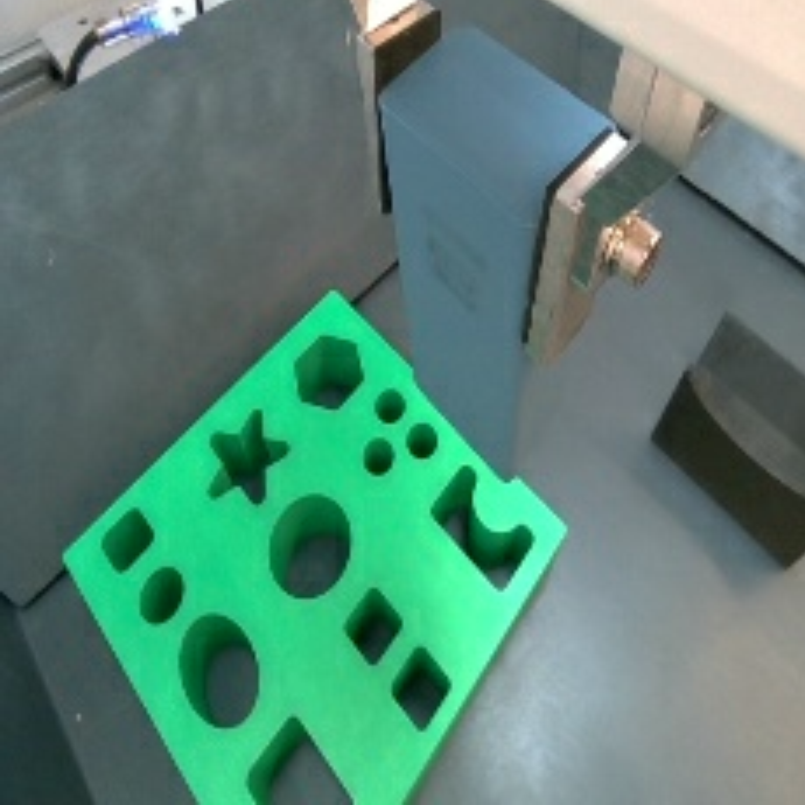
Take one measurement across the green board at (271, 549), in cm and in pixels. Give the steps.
Real span ≈ 23.2 cm
Endpoints: (170, 448), (447, 726)
Span in pixels = sqrt((447 - 170)^2 + (726 - 448)^2) = 392 px
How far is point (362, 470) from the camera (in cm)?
37.9
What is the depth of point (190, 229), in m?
0.420
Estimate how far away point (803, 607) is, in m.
0.395
